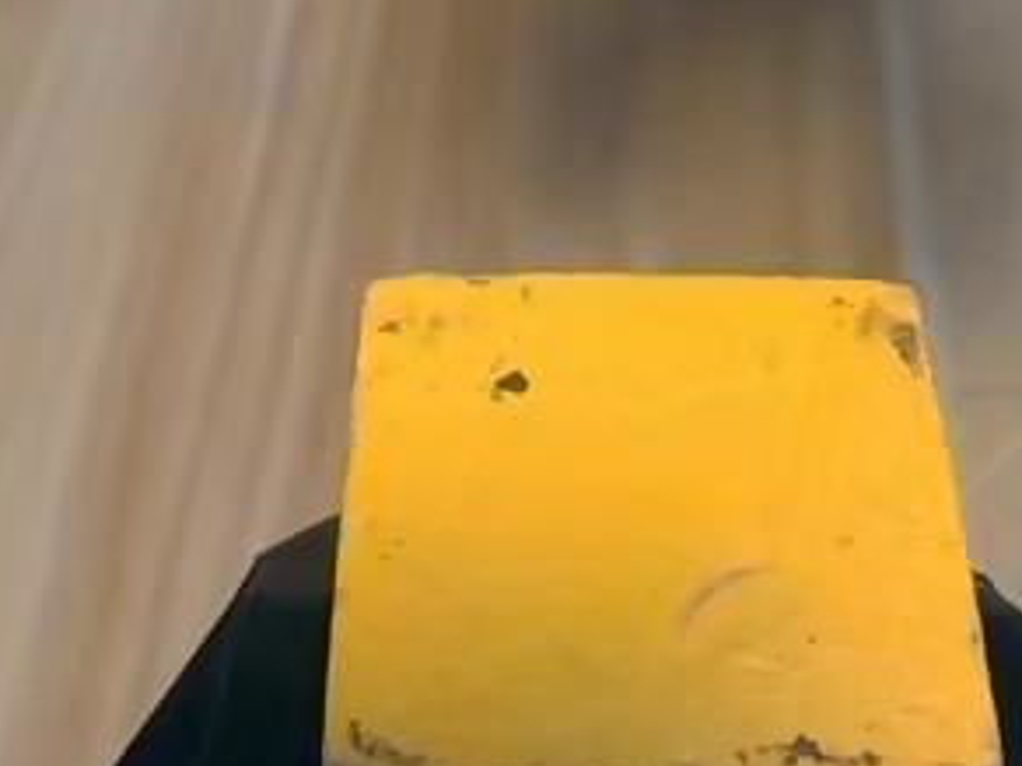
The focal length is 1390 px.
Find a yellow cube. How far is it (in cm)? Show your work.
Position in the image: (645, 589)
Edge pixels: (334, 612), (974, 612)
Apparent size = 974 − 334 = 640 px
Actual size ≈ 4.1 cm
Distance = focal length × actual size / apparent size = 1390 × 4.1 / 640 = 8.9 cm
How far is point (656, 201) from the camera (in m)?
0.293
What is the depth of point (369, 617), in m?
0.088
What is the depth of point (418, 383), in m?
0.096
